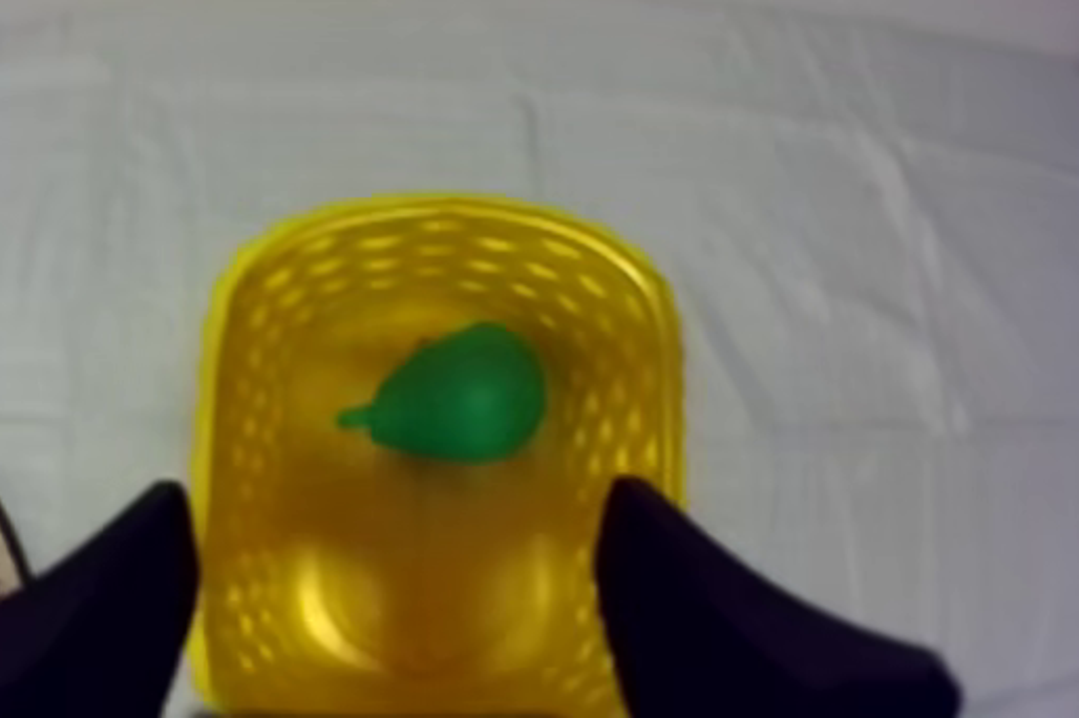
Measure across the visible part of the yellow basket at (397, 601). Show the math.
True size ≈ 17.5 cm
Edge pixels: (195, 453), (680, 456)
Apparent size = √((680 − 195)² + (456 − 453)²) = 485 px
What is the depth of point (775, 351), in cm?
40.3
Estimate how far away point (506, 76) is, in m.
0.430
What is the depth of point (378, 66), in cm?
42.5
